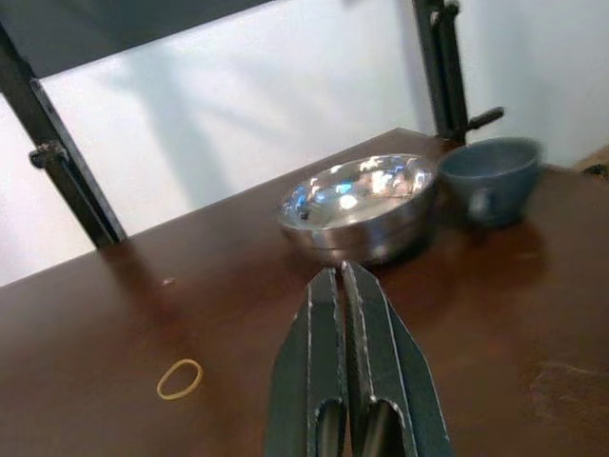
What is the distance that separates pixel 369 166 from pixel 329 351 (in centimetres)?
39.1

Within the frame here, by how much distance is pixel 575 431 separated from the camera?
0.658 feet

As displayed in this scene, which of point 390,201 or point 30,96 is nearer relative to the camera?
point 390,201

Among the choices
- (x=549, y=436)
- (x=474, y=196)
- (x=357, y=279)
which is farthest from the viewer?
(x=474, y=196)

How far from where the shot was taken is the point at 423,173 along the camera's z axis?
403 mm

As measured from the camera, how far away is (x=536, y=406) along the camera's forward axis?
8.63 inches

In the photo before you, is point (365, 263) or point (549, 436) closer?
point (549, 436)

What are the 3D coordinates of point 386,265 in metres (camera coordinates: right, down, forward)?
(0.079, 0.041, 0.391)

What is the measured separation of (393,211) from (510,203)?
11.2cm

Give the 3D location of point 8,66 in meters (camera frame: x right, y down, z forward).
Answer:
(-0.576, -0.303, 0.739)

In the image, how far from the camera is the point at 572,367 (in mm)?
233

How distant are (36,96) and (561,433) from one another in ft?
3.13

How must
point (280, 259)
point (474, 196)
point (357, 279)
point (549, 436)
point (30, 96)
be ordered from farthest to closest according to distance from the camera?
1. point (30, 96)
2. point (280, 259)
3. point (474, 196)
4. point (549, 436)
5. point (357, 279)

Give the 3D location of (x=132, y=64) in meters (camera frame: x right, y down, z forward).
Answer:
(-0.412, -0.375, 0.903)

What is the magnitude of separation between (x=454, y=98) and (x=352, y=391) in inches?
38.09

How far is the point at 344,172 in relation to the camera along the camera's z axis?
1.495 feet

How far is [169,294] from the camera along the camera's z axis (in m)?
0.51

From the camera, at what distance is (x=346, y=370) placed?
0.08m

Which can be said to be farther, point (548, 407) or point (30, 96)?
point (30, 96)

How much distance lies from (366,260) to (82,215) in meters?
0.70

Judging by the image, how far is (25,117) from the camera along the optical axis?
773mm

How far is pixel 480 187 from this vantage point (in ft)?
1.14

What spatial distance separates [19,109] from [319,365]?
93.8 cm
